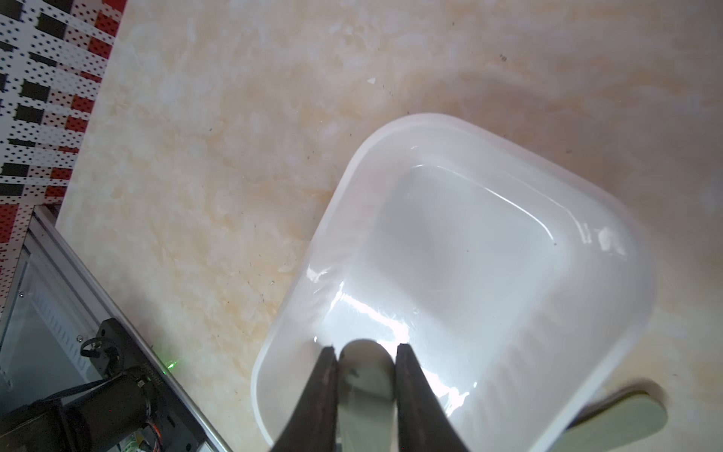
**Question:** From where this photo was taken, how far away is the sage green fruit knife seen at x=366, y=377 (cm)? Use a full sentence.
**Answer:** Relative to the camera, the sage green fruit knife seen at x=366, y=377 sits at a depth of 8.3 centimeters.

